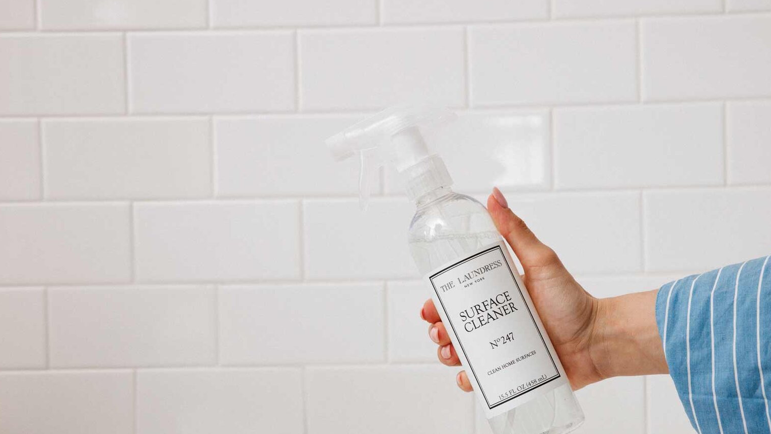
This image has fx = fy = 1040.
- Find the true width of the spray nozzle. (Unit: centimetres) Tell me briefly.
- The span of the spray nozzle from edge to edge is 7.8 cm.
